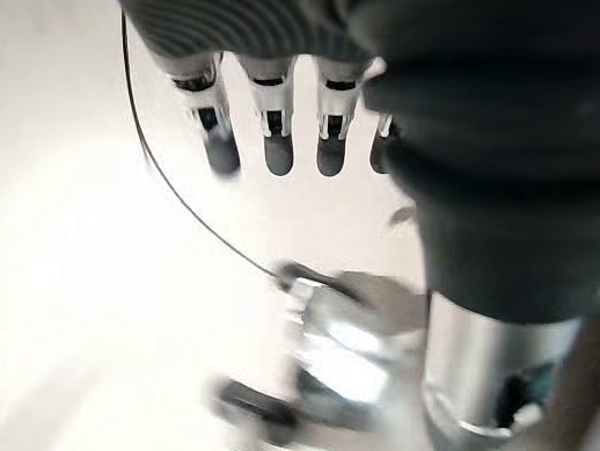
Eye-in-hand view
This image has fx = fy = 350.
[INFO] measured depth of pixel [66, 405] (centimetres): 64
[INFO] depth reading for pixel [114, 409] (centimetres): 63
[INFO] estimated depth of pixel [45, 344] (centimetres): 65
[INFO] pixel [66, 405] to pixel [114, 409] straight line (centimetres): 9
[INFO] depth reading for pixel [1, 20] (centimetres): 70
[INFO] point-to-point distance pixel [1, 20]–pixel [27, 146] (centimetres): 23
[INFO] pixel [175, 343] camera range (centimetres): 64
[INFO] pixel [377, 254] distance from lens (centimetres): 68
